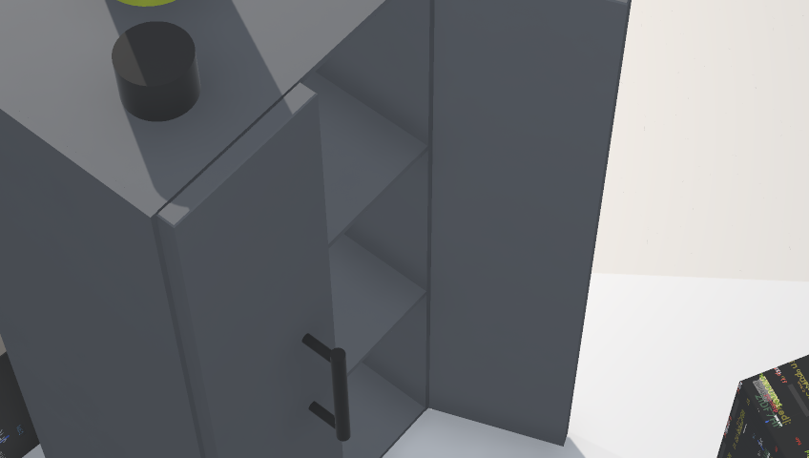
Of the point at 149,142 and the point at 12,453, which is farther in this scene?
the point at 12,453

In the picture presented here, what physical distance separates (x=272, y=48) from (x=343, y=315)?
1.292 feet

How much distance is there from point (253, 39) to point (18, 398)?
554 mm

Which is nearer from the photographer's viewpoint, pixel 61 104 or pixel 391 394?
pixel 61 104

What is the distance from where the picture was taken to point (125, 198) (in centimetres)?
105.4

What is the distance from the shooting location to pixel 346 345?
145.1 centimetres

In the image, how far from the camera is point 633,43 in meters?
2.699

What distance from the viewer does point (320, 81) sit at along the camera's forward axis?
134.9 centimetres

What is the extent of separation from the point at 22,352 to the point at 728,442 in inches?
22.03

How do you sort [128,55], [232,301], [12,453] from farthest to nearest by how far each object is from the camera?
1. [12,453]
2. [232,301]
3. [128,55]

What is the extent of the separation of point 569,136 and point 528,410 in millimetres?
395

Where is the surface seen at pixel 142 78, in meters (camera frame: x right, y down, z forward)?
(-0.149, -0.086, 1.060)

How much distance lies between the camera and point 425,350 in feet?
5.109

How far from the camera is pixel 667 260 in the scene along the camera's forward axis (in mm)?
2492

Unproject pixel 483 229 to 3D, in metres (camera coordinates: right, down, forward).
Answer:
(0.059, 0.000, 1.385)

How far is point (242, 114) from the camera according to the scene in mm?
1088

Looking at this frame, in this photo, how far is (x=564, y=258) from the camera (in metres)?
1.381

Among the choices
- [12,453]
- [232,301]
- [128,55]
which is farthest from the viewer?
[12,453]

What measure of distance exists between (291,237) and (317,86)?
0.657 ft

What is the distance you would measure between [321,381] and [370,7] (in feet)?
1.102

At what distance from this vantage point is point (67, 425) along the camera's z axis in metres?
1.477

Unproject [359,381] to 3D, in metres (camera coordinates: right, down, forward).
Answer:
(-0.040, 0.135, 1.655)
